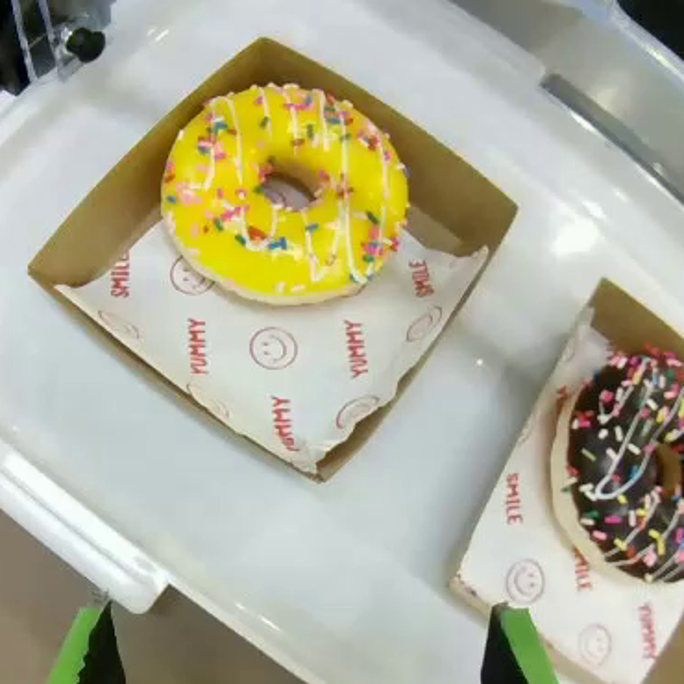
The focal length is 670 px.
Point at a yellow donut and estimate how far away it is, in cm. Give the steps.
Position in the image: (270, 252)
Edges: (173, 151), (397, 237)
Span in the image = √((397 - 173)² + (237 - 151)²) = 240 px
True span ≈ 9.1 cm
Depth = focal length · true span / span in the image = 670 · 9.1 / 240 = 25.4 cm
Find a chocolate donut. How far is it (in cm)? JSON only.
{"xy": [647, 470], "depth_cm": 22.4}
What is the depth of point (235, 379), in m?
0.246
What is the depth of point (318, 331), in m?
0.252
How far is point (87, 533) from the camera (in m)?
0.220
